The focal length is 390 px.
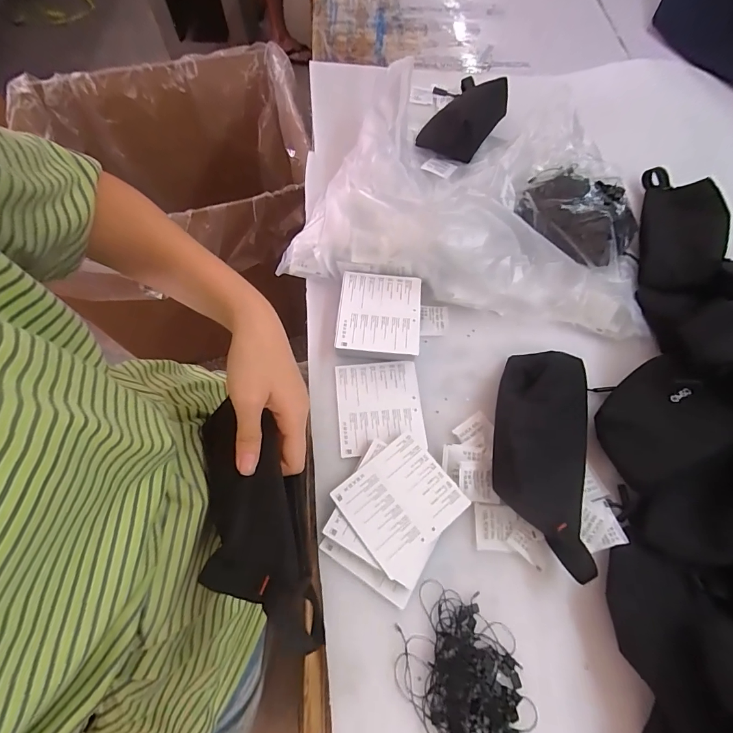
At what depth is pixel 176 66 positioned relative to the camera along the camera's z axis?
89.4cm

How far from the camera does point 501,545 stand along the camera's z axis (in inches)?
14.61

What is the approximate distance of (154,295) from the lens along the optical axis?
0.722m

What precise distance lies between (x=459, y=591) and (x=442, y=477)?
0.096 metres

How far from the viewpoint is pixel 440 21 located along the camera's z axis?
0.741 m

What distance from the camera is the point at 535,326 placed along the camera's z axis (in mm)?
453

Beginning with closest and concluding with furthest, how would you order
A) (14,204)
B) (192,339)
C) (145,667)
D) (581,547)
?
(14,204) < (145,667) < (581,547) < (192,339)

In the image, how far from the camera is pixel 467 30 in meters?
0.748

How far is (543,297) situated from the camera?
0.431 m

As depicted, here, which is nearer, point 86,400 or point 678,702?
point 86,400

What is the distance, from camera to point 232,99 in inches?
37.67

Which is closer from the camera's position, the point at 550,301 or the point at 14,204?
the point at 14,204

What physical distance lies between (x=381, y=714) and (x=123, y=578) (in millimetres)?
232

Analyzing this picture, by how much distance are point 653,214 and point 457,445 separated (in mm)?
434

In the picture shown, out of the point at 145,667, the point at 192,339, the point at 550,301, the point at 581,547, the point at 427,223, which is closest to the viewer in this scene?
the point at 145,667

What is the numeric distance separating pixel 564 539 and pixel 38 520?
1.245 feet

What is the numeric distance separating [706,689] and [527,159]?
53.9 centimetres

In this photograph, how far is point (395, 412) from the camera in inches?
16.52

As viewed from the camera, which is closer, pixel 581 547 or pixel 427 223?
pixel 581 547

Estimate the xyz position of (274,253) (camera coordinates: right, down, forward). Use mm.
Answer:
(-209, -260, 875)

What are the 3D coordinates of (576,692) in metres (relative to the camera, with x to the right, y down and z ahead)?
(0.173, 0.267, 0.336)

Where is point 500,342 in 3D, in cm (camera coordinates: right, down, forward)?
(15.7, -2.9, 45.3)

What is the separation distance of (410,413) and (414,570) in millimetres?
146
